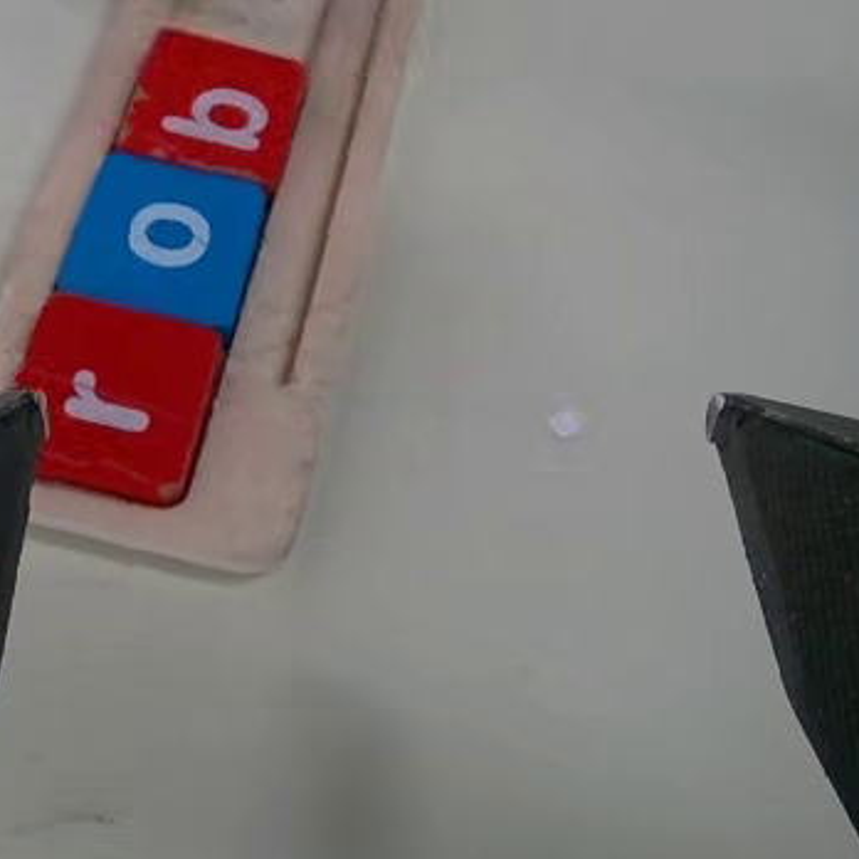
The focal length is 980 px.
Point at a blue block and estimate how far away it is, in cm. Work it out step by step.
Pixel: (169, 235)
Edges: (81, 214), (252, 263)
Span in pixels = sqrt((252 - 81)^2 + (263 - 214)^2) = 178 px
True span ≈ 3.2 cm
Depth = focal length * true span / span in pixels = 980 * 3.2 / 178 = 17.6 cm
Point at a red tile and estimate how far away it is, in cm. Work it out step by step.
Pixel: (124, 376)
Edges: (18, 377), (205, 422)
Span in pixels = sqrt((205 - 18)^2 + (422 - 377)^2) = 192 px
True span ≈ 3.2 cm
Depth = focal length * true span / span in pixels = 980 * 3.2 / 192 = 16.3 cm
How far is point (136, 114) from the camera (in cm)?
18.8
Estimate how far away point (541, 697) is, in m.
0.15
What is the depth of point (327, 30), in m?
0.21
